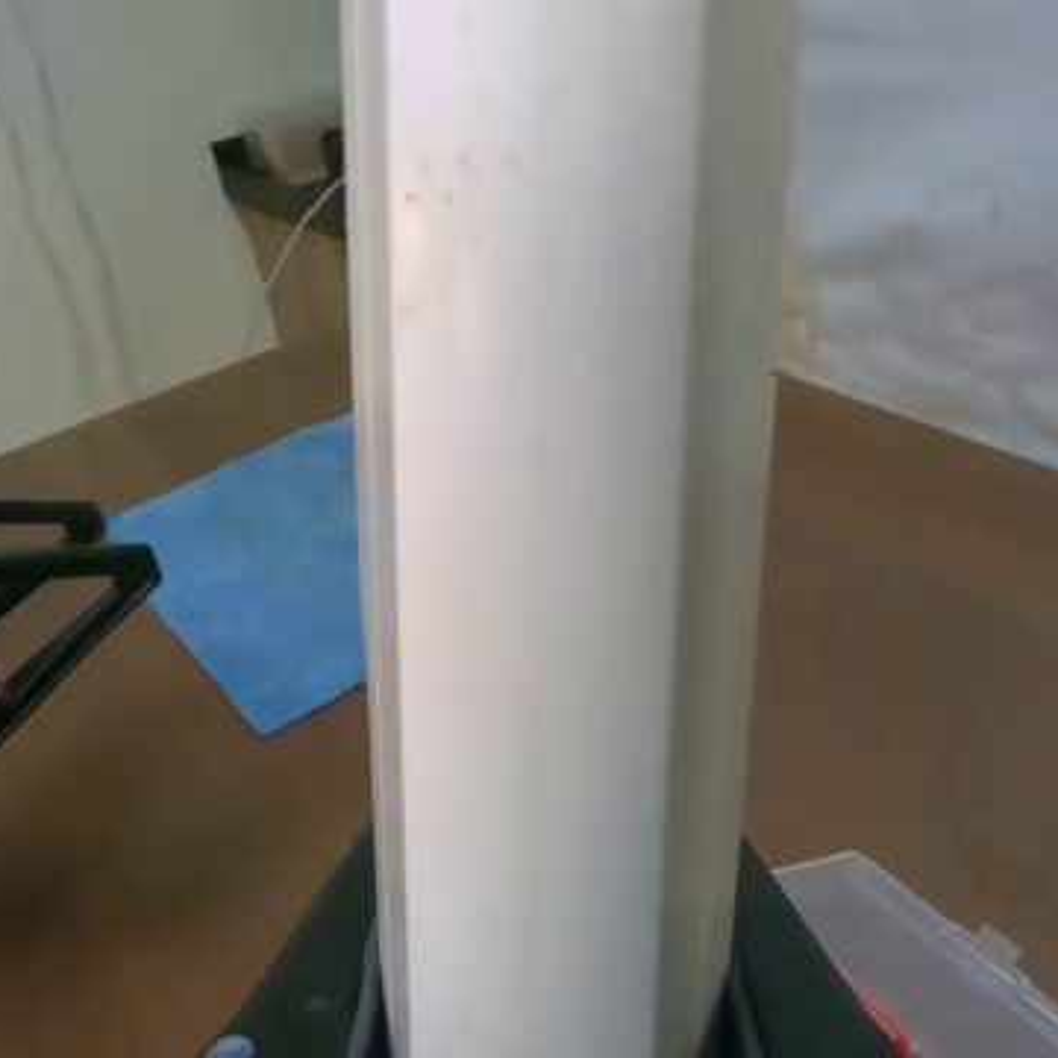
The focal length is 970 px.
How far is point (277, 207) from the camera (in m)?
1.528
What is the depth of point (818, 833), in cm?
41.9
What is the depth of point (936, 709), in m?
0.465
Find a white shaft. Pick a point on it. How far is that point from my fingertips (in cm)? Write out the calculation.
Where the fingertips would meet: at (543, 829), depth ~ 9.9 cm
White shaft: at (548, 504), depth ~ 5.5 cm
Forward = object depth - fingertip depth = 5.5 - 9.9 = -4.4 cm
Right of the fingertips ~ 0.0 cm
Down from the fingertips ~ -3.2 cm
Straight-line distance = sqrt(forward**2 + right**2 + down**2) = sqrt((-4.4)**2 + 0.0**2 + (-3.2)**2) = 5.4 cm
